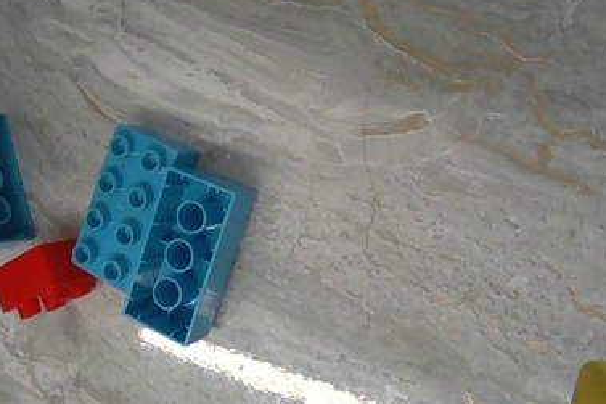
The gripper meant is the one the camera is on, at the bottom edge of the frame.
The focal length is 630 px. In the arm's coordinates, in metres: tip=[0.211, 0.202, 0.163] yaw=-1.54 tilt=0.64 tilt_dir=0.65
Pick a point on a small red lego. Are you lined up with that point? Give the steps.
Small red lego: at (39, 280)
Going straight down, the gripper lands at: (425, 279)
Gap right in the picture ≈ -0.152 m
Gap up in the picture ≈ -0.001 m
Picture right, in the arm's axes = (cos(yaw), sin(yaw)) = (cos(-1.54), sin(-1.54)) = (0.031, -1.000)
Picture up, in the arm's axes = (-sin(yaw), cos(yaw)) = (1.000, 0.031)
Move = gap right × picture right + gap up × picture up = -0.152 × (0.031, -1.000) + (-0.001) × (1.000, 0.031) = (-0.006, 0.152) m
Goal = tip + move = (0.211, 0.202) + (-0.006, 0.152) = (0.205, 0.354) m
Distance to move = √((-0.006)² + 0.152²) = 0.152 m
Lined up (within 0.02 m)? 0.152 ≥ 0.02, so no
